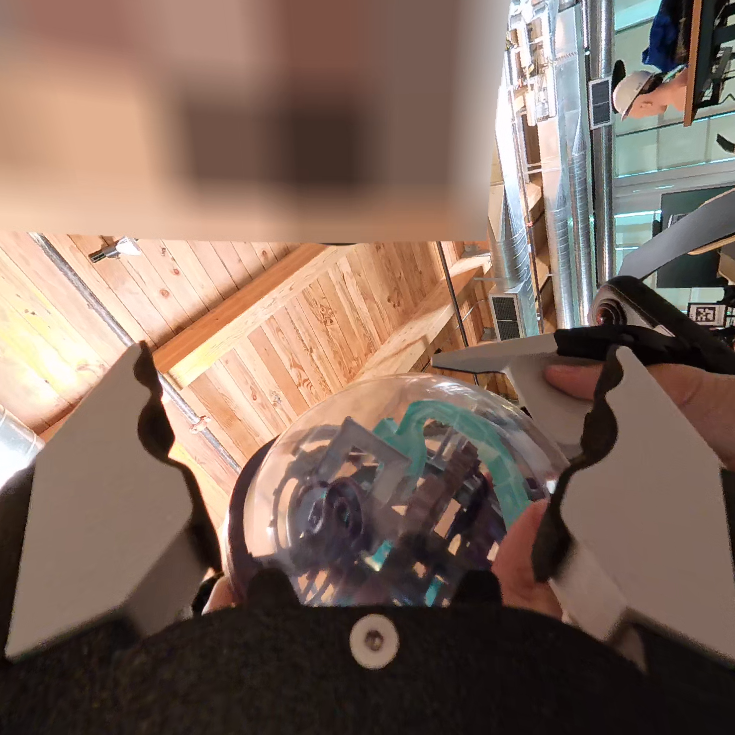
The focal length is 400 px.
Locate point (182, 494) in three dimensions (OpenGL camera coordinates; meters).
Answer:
(-0.034, -0.023, -0.074)

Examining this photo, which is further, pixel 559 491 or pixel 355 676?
pixel 559 491

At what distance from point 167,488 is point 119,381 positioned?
1.70 inches

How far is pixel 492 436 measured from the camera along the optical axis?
168 mm

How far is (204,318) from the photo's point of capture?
2531 mm

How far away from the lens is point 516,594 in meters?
0.11

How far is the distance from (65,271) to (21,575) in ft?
6.36

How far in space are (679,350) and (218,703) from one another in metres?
0.24

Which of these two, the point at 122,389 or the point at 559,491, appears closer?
the point at 559,491

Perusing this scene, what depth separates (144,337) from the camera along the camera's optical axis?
2345mm

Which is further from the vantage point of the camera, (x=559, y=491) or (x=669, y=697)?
(x=559, y=491)

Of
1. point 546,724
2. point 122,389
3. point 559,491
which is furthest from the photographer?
point 122,389

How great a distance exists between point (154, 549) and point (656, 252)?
5.134 feet

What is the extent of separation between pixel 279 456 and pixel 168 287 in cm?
255.3

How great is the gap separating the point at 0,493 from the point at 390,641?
0.08 m

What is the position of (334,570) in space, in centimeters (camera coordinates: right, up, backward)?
(-1.2, -7.2, -14.3)

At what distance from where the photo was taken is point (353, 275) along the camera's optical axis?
11.515 ft

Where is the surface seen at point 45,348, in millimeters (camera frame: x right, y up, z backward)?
(-1592, 95, -2017)

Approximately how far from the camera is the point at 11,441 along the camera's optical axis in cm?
134.3

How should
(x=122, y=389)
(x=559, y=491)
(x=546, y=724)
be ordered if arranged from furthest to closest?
1. (x=122, y=389)
2. (x=559, y=491)
3. (x=546, y=724)

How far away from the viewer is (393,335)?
4.02m

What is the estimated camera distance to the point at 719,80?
87.28 inches

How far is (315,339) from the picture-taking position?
3.29 meters
